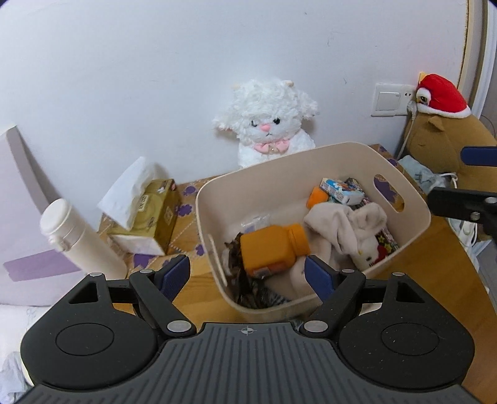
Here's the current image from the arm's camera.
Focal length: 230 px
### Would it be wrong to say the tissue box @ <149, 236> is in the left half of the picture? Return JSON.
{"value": "no"}

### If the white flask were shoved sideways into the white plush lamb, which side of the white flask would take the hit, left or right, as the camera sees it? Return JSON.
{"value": "right"}

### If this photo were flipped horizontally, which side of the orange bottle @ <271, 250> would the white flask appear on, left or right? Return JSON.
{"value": "right"}

